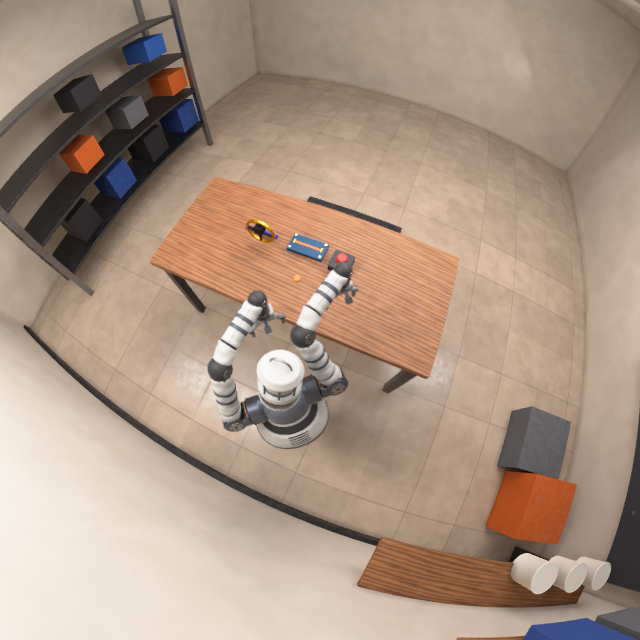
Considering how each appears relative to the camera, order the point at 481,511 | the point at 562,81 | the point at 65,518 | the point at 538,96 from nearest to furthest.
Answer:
the point at 65,518, the point at 481,511, the point at 562,81, the point at 538,96

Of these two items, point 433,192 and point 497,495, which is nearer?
point 497,495

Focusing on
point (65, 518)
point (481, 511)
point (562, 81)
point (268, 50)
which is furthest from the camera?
point (268, 50)

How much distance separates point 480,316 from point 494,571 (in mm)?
2105

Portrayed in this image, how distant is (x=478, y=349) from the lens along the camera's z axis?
241.2cm

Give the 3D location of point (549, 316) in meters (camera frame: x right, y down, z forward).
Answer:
(2.388, -0.036, 2.545)

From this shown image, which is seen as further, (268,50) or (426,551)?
(268,50)

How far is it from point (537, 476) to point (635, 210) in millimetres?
2973

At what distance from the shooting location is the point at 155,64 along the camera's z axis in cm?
204.2

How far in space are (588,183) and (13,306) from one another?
7.477m

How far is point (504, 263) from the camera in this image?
2760mm

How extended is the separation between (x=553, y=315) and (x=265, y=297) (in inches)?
120.16

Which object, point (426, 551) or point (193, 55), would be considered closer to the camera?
point (426, 551)

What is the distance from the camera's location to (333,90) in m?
3.989

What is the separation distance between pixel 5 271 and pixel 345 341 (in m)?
3.420

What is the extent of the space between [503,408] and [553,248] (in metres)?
2.177

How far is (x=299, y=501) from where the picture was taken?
6.435ft

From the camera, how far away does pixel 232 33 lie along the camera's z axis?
3166 millimetres

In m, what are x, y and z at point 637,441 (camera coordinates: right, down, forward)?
(2.368, 0.906, 1.239)

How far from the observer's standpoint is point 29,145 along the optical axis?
160.2 centimetres

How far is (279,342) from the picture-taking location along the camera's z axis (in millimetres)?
2418

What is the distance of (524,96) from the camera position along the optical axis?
2.902 meters

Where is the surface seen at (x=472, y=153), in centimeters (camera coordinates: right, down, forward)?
(213.7, -233.3, 345.6)
